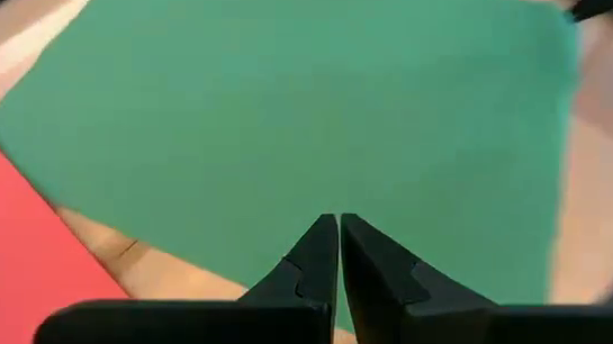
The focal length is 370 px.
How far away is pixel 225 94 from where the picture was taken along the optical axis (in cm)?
21.3

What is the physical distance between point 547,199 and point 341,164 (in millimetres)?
110

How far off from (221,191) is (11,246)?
0.341 feet

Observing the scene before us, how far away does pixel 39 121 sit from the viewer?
20.0 centimetres

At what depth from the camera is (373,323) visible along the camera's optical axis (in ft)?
0.22

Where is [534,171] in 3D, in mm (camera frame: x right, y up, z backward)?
(125, 0, -201)

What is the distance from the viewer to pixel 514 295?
0.17 m

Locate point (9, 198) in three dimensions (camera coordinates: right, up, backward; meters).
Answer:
(-0.153, -0.014, -0.181)

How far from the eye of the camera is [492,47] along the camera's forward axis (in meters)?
0.24

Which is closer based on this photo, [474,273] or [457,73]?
[474,273]

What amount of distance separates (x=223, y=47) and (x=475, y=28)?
0.17 meters

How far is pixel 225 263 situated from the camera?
6.83 inches

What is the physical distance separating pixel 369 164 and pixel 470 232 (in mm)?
61

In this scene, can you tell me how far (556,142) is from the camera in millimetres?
210

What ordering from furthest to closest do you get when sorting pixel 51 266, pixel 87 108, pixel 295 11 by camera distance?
pixel 295 11 → pixel 87 108 → pixel 51 266

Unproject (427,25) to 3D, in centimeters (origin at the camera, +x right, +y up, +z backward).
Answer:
(8.1, 9.8, -24.3)

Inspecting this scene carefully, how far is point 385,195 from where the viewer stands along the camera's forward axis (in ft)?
0.63

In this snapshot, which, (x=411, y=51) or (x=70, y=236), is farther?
(x=411, y=51)

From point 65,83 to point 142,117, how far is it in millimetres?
55

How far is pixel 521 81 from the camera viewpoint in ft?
0.74

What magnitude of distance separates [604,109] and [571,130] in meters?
0.03

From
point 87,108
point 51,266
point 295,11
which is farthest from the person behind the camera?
point 295,11
